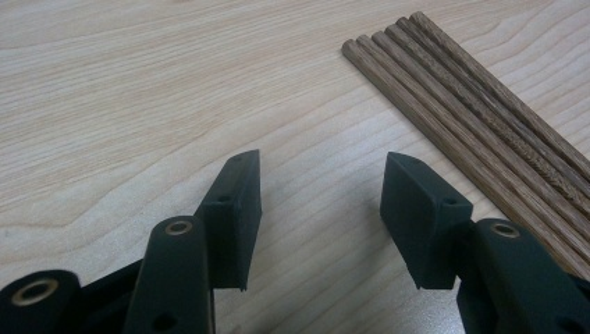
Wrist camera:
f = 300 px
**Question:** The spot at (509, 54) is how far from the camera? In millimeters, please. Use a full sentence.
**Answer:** The range from the camera to the spot at (509, 54) is 150 millimeters.

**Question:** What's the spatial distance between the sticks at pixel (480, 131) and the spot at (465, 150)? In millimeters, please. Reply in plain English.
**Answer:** Straight-line distance, the sticks at pixel (480, 131) to the spot at (465, 150): 12 millimeters.

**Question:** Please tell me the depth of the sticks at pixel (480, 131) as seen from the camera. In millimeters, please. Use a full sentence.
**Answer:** Seen from the camera, the sticks at pixel (480, 131) lie at a depth of 123 millimeters.

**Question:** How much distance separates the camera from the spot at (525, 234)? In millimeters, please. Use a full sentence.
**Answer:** In this image, the depth of the spot at (525, 234) is roughly 63 millimeters.

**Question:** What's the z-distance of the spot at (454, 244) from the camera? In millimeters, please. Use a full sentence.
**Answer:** The picture puts the spot at (454, 244) at a depth of 69 millimeters.

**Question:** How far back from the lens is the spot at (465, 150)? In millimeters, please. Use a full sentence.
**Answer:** The camera is separated from the spot at (465, 150) by 120 millimeters.

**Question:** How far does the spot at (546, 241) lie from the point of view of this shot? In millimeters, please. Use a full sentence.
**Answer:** Measured from the camera, the spot at (546, 241) is 104 millimeters away.

